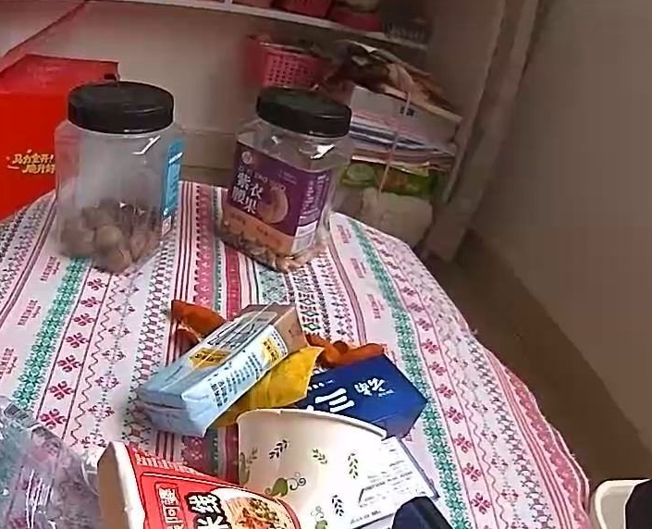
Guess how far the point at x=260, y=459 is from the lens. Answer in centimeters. 29.4 cm
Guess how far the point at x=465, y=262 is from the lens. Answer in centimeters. 130.4 cm
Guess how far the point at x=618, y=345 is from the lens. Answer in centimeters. 91.1 cm
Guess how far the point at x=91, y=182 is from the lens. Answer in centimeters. 45.5 cm
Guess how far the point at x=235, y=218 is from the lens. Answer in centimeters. 57.6 cm
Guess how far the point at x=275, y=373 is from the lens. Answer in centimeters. 37.8 cm
